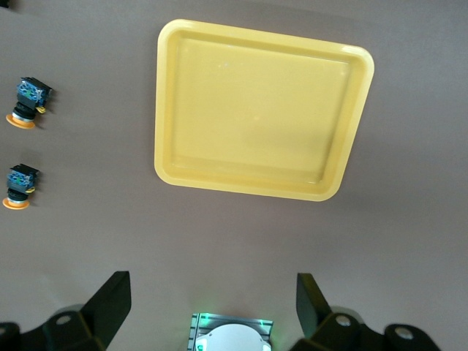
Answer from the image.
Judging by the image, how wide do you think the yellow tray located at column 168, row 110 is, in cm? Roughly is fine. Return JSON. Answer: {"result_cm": 33}
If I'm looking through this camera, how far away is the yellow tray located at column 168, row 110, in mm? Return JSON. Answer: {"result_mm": 466}
